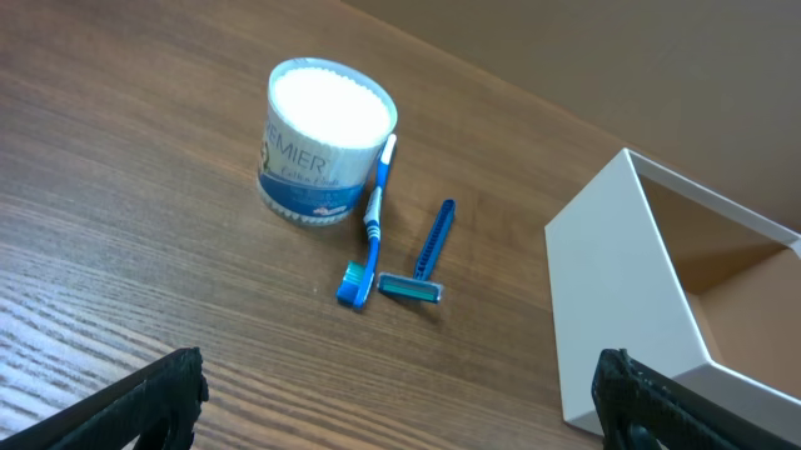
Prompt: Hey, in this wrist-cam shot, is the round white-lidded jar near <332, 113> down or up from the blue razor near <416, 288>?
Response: up

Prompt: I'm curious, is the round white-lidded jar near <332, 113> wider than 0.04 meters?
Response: Yes.

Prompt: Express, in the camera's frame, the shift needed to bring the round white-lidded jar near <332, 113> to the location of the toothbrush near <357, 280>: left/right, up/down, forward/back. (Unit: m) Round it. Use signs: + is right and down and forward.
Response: 0.01, 0.10, 0.01

